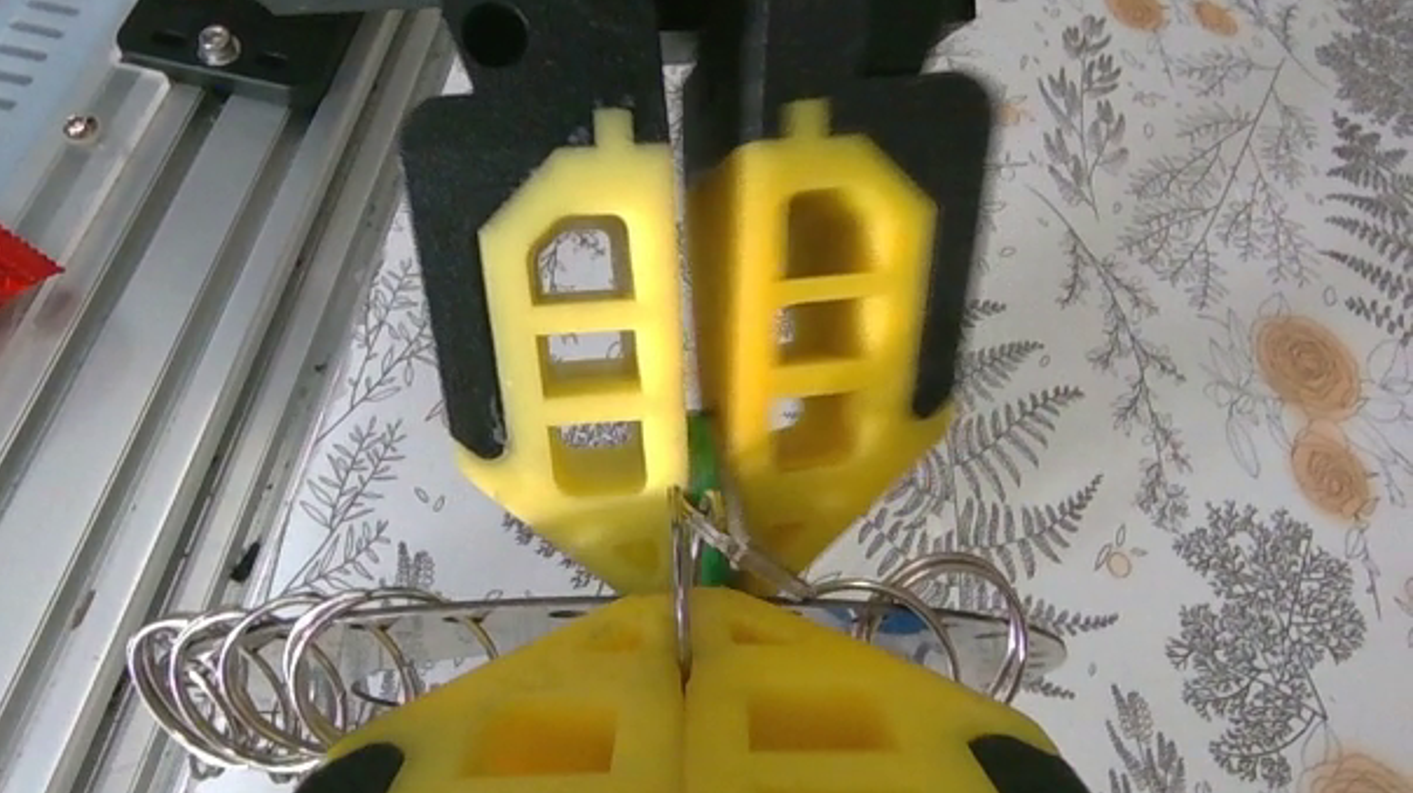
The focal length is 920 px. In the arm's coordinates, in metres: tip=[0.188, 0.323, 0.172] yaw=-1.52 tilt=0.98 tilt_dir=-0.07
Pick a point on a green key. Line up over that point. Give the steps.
Green key: at (707, 480)
Spot straight below the gripper: (567, 748)
Offset right in the image ~ 0.005 m
Offset up in the image ~ 0.019 m
Image right, in the arm's axes = (cos(yaw), sin(yaw)) = (cos(-1.52), sin(-1.52)) = (0.051, -0.999)
Image up, in the arm's axes = (-sin(yaw), cos(yaw)) = (0.999, 0.051)
Move = offset right * image right + offset up * image up = 0.005 * (0.051, -0.999) + 0.019 * (0.999, 0.051) = (0.019, -0.004) m
Target = tip + move = (0.188, 0.323) + (0.019, -0.004) = (0.207, 0.319) m
Length of the move = sqrt(0.019**2 + (-0.004)**2) = 0.019 m
Lined up to begin with (within 0.02 m)? 0.019 < 0.02, so yes
